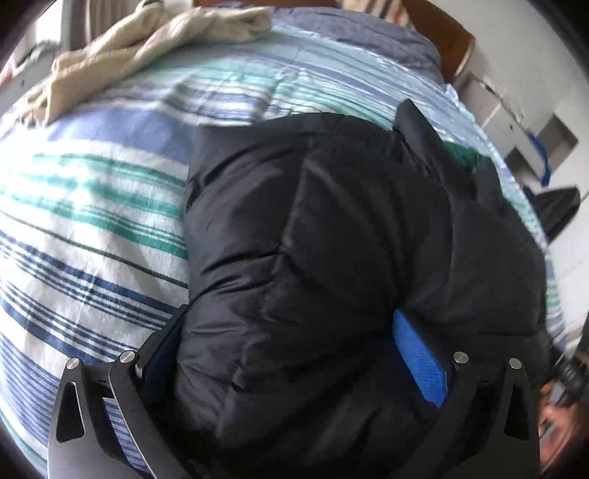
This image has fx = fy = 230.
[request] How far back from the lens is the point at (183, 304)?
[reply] Around 98 mm.
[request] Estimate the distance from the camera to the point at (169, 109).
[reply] Looks like 145 mm.
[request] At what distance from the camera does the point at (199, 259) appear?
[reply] I'd say 94 mm.
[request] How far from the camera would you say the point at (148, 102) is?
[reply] It's roughly 143 mm from the lens.
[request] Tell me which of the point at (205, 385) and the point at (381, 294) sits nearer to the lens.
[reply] The point at (205, 385) is the nearer one.
